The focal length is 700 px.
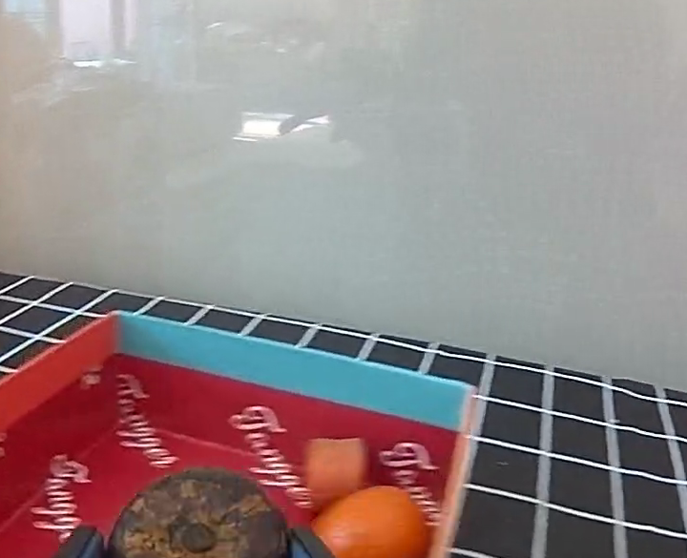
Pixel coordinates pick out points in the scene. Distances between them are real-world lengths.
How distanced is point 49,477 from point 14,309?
0.218m

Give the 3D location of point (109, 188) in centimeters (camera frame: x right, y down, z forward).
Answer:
(-18.2, -7.5, 53.9)

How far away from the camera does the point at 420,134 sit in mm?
470

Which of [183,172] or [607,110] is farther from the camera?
[183,172]

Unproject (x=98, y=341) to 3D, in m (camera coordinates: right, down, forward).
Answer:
(-0.107, 0.027, 0.299)

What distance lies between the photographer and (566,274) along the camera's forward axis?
46.8 centimetres

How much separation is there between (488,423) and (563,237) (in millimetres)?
156

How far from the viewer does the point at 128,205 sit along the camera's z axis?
53.8 cm

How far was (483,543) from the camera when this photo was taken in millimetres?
275

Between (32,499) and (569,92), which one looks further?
(569,92)

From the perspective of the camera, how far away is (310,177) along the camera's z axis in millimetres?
498

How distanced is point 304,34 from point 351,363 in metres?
0.273

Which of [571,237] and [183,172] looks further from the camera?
[183,172]

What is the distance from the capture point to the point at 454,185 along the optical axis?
0.474 meters

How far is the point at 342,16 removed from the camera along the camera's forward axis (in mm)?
461

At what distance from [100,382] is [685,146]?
1.255 feet

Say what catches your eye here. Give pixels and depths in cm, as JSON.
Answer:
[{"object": "small orange stub", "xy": [334, 466], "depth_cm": 26.8}, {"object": "black checked tablecloth", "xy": [639, 451], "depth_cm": 35.4}]

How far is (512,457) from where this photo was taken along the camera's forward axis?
341 millimetres
